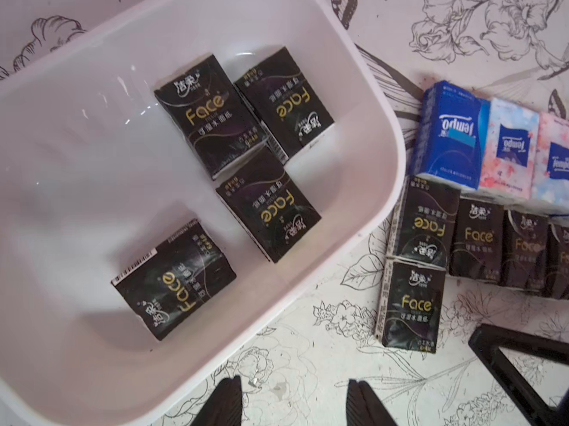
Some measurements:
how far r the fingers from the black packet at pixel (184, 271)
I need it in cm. 11.8 centimetres.
